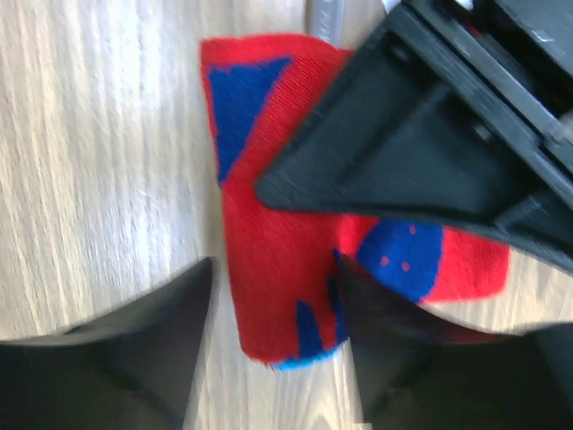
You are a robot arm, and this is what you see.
Query: how far the patterned towel near 277,241 from gripper fingers
Result: 9 millimetres.
